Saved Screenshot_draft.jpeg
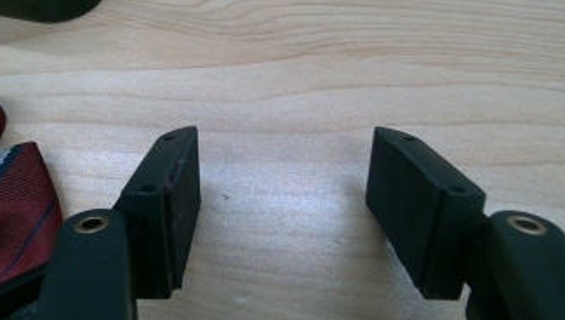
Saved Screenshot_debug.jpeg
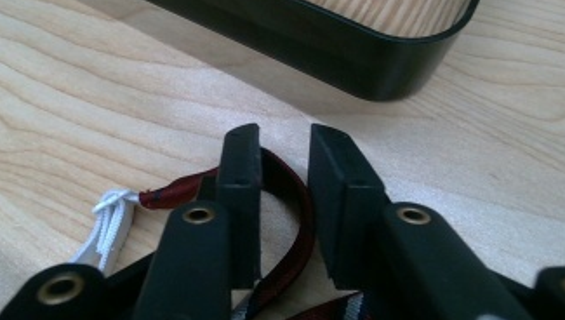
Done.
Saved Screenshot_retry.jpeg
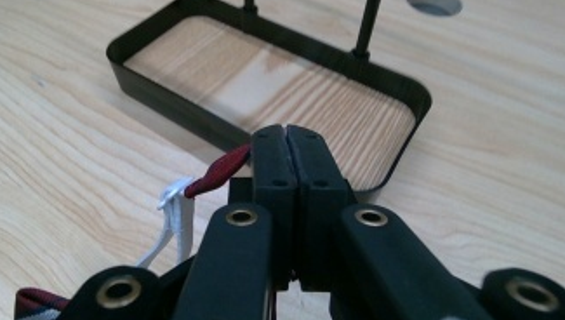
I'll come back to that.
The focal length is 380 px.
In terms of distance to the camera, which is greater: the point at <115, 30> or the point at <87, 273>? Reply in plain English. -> Measured from the camera, the farther of the point at <115, 30> and the point at <87, 273> is the point at <115, 30>.
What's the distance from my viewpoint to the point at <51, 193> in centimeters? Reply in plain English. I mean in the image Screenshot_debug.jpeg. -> The z-distance from the camera to the point at <51, 193> is 11.2 cm.
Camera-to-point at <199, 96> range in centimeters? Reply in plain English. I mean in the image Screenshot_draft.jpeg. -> The point at <199, 96> is at a depth of 12.4 cm.
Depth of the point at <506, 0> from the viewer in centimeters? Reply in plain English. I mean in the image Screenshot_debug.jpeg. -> The point at <506, 0> has a depth from the camera of 14.2 cm.
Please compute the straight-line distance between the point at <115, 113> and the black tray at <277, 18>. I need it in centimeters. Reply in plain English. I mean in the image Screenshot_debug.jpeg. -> A string stretched from the point at <115, 113> to the black tray at <277, 18> would measure 6.2 cm.
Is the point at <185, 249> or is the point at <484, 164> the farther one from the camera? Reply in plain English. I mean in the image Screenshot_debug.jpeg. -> Looking at the point at <185, 249> and the point at <484, 164>, the one further back is the point at <484, 164>.
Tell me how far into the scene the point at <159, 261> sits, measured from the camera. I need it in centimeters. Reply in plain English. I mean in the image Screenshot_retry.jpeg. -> The depth of the point at <159, 261> is 19.1 cm.
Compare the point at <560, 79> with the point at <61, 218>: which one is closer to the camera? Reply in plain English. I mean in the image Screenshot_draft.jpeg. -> Depth-wise, of the point at <560, 79> and the point at <61, 218>, the nearer is the point at <61, 218>.
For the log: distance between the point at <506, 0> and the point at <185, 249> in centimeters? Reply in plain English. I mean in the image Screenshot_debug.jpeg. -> The real-world distance between the point at <506, 0> and the point at <185, 249> is approximately 14.6 cm.
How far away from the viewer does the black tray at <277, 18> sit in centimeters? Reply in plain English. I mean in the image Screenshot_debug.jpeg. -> Measured from the camera, the black tray at <277, 18> is 11.1 cm away.
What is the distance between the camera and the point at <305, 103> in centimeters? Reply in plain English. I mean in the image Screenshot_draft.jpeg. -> From the lens, the point at <305, 103> is about 12.6 cm away.
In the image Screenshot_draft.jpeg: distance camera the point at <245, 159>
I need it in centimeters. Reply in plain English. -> The point at <245, 159> appears at a camera distance of 11.5 cm.
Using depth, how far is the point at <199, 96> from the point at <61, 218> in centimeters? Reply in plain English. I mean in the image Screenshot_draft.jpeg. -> The straight-line distance between the point at <199, 96> and the point at <61, 218> is 5.5 cm.
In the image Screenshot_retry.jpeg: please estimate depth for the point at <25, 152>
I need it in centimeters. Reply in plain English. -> The z-distance from the camera to the point at <25, 152> is 22.5 cm.
